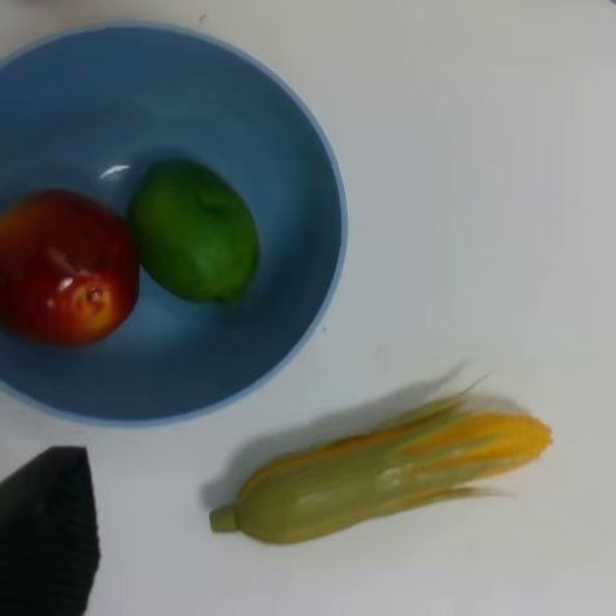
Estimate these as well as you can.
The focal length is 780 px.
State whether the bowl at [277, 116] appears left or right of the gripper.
left
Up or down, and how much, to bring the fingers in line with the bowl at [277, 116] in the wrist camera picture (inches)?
up by 0.4 inches
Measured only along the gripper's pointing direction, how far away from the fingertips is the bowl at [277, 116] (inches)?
about 12.4 inches
